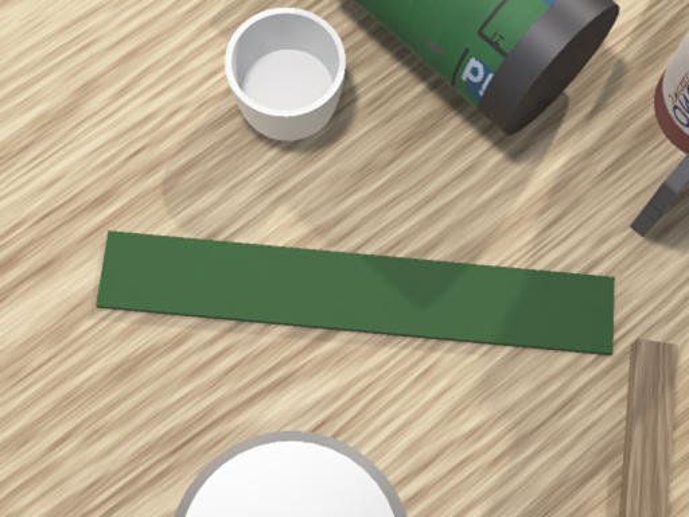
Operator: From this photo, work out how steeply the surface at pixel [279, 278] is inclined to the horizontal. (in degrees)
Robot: 0
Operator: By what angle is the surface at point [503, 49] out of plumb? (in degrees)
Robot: 49
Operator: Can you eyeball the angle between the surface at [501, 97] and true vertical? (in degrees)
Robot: 20
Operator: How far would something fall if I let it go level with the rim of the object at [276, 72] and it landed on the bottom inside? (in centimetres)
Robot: 3
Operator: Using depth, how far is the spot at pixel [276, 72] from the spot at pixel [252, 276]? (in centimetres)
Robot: 9
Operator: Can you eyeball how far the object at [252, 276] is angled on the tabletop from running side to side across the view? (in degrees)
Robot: 5
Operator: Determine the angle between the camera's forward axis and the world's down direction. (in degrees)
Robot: 18
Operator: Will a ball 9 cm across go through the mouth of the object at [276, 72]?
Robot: No.
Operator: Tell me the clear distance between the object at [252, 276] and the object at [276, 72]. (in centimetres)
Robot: 5
